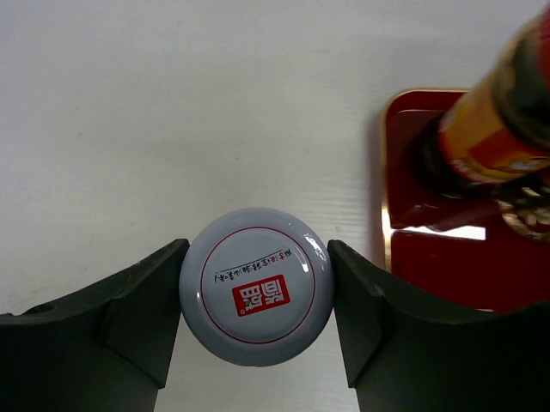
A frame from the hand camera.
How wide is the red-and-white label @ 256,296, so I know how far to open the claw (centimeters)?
1.0 cm.

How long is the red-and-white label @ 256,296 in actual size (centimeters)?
2.0 cm.

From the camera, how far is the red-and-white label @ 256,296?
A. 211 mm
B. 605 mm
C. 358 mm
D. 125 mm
D

